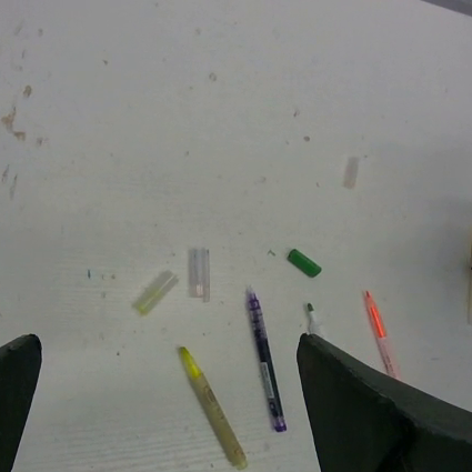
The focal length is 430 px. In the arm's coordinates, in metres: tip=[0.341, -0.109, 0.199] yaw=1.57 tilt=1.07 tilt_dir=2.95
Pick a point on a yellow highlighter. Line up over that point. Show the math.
Yellow highlighter: at (212, 410)
Going straight down, the gripper lands at: (104, 349)
Offset right in the image ≈ 0.084 m
Offset up in the image ≈ -0.047 m
Image right, in the arm's axes = (cos(yaw), sin(yaw)) = (cos(1.57), sin(1.57)) = (0.001, 1.000)
Image up, in the arm's axes = (-sin(yaw), cos(yaw)) = (-1.000, 0.001)
Move = offset right × image right + offset up × image up = 0.084 × (0.001, 1.000) + (-0.047) × (-1.000, 0.001) = (0.047, 0.084) m
Goal = tip + move = (0.341, -0.109) + (0.047, 0.084) = (0.388, -0.025) m
Distance to move = √(0.047² + 0.084²) = 0.096 m
Already lined up (within 0.02 m)? 0.096 ≥ 0.02, so no
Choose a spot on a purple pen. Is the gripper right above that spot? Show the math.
Purple pen: at (254, 308)
Going straight down, the gripper lands at: (104, 349)
Offset right in the image ≈ 0.122 m
Offset up in the image ≈ 0.034 m
Image right, in the arm's axes = (cos(yaw), sin(yaw)) = (cos(1.57), sin(1.57)) = (0.001, 1.000)
Image up, in the arm's axes = (-sin(yaw), cos(yaw)) = (-1.000, 0.001)
Move = offset right × image right + offset up × image up = 0.122 × (0.001, 1.000) + 0.034 × (-1.000, 0.001) = (-0.034, 0.122) m
Goal = tip + move = (0.341, -0.109) + (-0.034, 0.122) = (0.307, 0.013) m
Distance to move = √((-0.034)² + 0.122²) = 0.127 m
Lined up (within 0.02 m)? 0.127 ≥ 0.02, so no
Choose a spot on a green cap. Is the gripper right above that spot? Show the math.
Green cap: at (297, 258)
Going straight down, the gripper lands at: (104, 349)
Offset right in the image ≈ 0.166 m
Offset up in the image ≈ 0.080 m
Image right, in the arm's axes = (cos(yaw), sin(yaw)) = (cos(1.57), sin(1.57)) = (0.001, 1.000)
Image up, in the arm's axes = (-sin(yaw), cos(yaw)) = (-1.000, 0.001)
Move = offset right × image right + offset up × image up = 0.166 × (0.001, 1.000) + 0.080 × (-1.000, 0.001) = (-0.080, 0.166) m
Goal = tip + move = (0.341, -0.109) + (-0.080, 0.166) = (0.261, 0.057) m
Distance to move = √((-0.080)² + 0.166²) = 0.184 m
Lined up (within 0.02 m)? 0.184 ≥ 0.02, so no
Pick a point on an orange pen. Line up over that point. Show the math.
Orange pen: at (375, 321)
Going straight down, the gripper lands at: (104, 349)
Offset right in the image ≈ 0.251 m
Offset up in the image ≈ 0.026 m
Image right, in the arm's axes = (cos(yaw), sin(yaw)) = (cos(1.57), sin(1.57)) = (0.001, 1.000)
Image up, in the arm's axes = (-sin(yaw), cos(yaw)) = (-1.000, 0.001)
Move = offset right × image right + offset up × image up = 0.251 × (0.001, 1.000) + 0.026 × (-1.000, 0.001) = (-0.026, 0.251) m
Goal = tip + move = (0.341, -0.109) + (-0.026, 0.251) = (0.315, 0.142) m
Distance to move = √((-0.026)² + 0.251²) = 0.252 m
Already lined up (within 0.02 m)? 0.252 ≥ 0.02, so no
